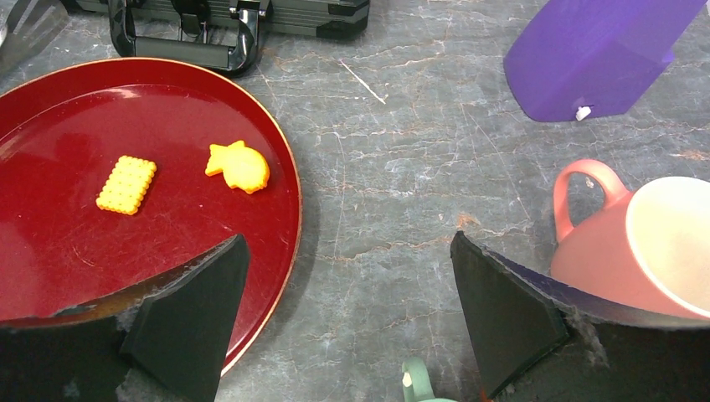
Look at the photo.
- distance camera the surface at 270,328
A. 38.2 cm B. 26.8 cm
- B.
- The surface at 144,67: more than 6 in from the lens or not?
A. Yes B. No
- A.
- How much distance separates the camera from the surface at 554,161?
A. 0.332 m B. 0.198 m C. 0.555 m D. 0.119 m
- A.
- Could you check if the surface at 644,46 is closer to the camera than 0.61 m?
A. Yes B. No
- A.
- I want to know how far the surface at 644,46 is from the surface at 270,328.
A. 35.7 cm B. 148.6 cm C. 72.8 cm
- A.
